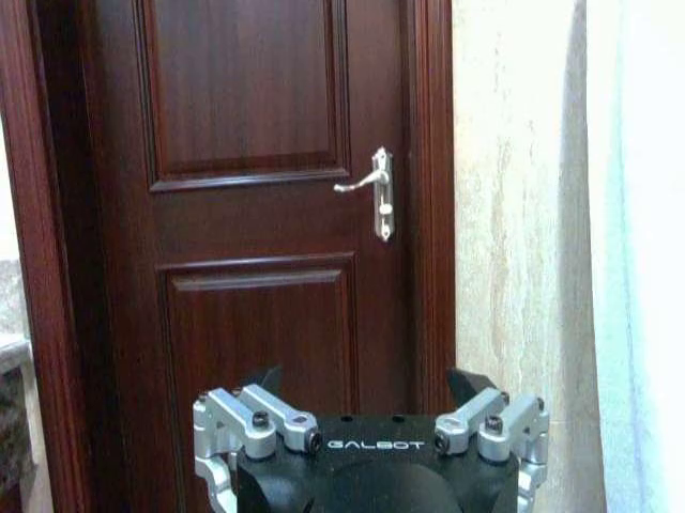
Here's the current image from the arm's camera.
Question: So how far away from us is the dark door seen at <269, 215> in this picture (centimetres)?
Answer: 76.6 centimetres

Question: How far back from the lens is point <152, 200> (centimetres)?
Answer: 76.5 centimetres

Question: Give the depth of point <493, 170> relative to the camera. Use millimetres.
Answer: 649 millimetres

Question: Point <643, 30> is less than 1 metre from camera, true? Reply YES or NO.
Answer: YES

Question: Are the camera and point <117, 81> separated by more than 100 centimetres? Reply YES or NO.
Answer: NO

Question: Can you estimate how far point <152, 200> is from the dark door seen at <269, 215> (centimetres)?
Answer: 25.9 centimetres

